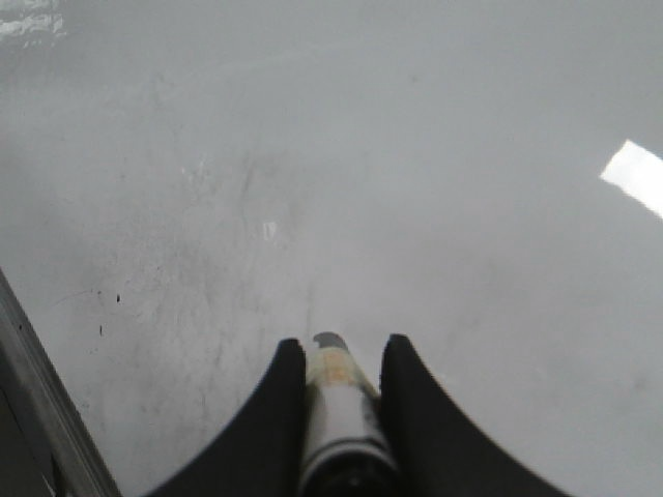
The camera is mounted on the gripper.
(1) As seen in the photo, which lies farther from the camera: the surface at column 438, row 441 or the white marker at column 338, row 399? Answer in a sentence.
Solution: For the surface at column 438, row 441 versus the white marker at column 338, row 399, the deeper object is the white marker at column 338, row 399.
(2) What distance is the surface at column 410, row 378 from the camera at? (Unit: cm) Answer in a sentence.
Solution: The surface at column 410, row 378 sits 9.0 cm from the camera.
(3) For the surface at column 380, row 374 and the surface at column 317, row 182, which is farther from the camera? Answer in a sentence.
Solution: Between the surface at column 317, row 182 and the surface at column 380, row 374, the one that lies farther from the camera is the surface at column 317, row 182.
